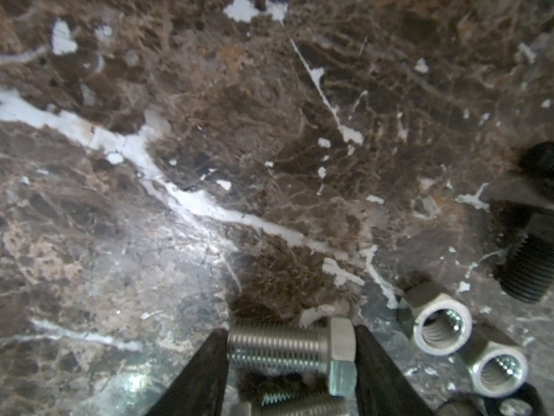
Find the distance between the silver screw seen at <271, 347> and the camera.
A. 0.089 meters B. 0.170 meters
A.

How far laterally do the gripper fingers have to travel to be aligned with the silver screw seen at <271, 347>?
0.008 meters to the left

